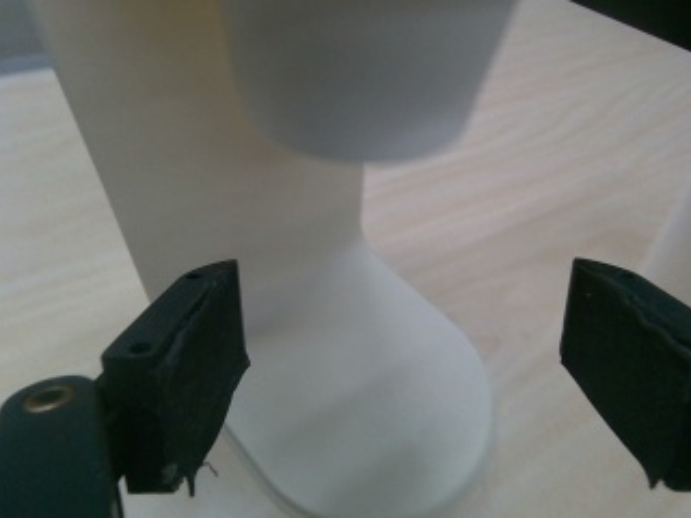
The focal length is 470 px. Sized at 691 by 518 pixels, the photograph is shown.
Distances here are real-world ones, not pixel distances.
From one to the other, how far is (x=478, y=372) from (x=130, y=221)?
0.145 meters

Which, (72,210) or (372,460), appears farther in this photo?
(72,210)

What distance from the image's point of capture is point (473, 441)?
0.571 feet

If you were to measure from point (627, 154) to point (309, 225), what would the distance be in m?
0.258

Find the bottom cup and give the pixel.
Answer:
[361, 72]

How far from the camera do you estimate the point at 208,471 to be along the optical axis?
0.565ft

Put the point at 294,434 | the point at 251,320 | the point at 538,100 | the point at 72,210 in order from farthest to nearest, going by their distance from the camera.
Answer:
1. the point at 538,100
2. the point at 72,210
3. the point at 251,320
4. the point at 294,434

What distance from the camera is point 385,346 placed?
0.199 metres

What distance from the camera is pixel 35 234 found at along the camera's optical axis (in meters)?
0.250

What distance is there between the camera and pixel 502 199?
0.286 metres

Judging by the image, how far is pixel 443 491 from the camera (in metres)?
0.163

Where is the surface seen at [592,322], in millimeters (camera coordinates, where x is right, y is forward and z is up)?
(46, 85, -12)

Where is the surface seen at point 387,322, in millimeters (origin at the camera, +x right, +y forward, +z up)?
(19, 206, -28)

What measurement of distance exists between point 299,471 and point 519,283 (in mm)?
144

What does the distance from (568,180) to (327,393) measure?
0.730 ft

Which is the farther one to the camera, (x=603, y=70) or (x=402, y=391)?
(x=603, y=70)

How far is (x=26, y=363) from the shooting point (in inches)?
7.79

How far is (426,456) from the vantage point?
0.169 metres
